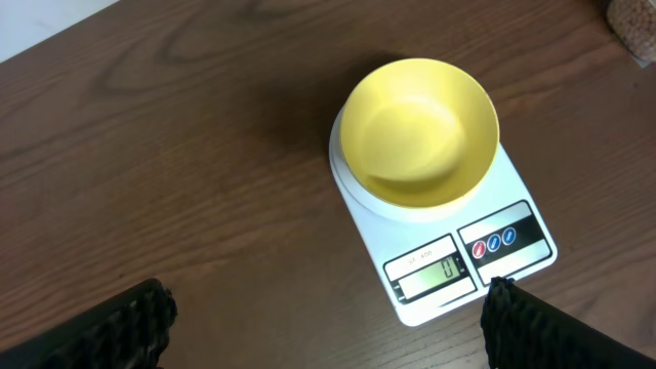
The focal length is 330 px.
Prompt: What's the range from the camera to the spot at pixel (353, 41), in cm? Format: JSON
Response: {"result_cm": 36.3}

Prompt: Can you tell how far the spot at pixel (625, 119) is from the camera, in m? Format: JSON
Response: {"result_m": 0.318}

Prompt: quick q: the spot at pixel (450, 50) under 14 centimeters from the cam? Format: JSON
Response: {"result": false}

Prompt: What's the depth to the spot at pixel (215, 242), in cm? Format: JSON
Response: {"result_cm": 33.9}

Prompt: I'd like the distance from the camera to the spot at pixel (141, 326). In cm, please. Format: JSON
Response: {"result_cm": 8.1}

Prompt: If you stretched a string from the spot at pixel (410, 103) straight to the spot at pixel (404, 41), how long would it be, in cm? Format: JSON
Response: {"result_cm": 10.7}

